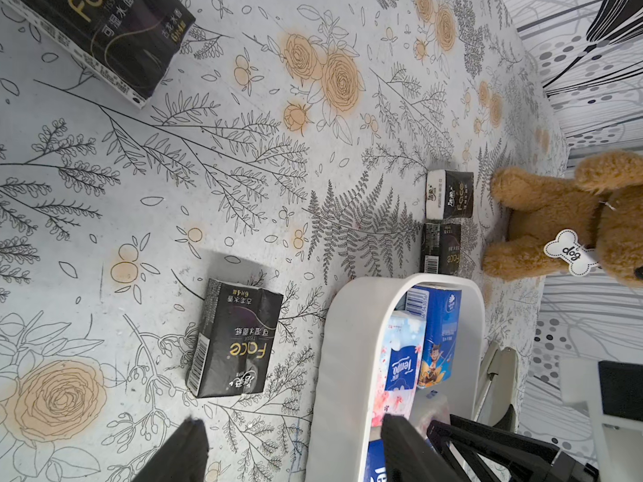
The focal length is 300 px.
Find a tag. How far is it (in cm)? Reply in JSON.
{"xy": [569, 250], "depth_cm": 36.6}
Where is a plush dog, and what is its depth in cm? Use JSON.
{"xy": [620, 208], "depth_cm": 32.4}
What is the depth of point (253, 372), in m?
0.191
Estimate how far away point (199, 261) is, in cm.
18.6
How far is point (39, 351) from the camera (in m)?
0.144
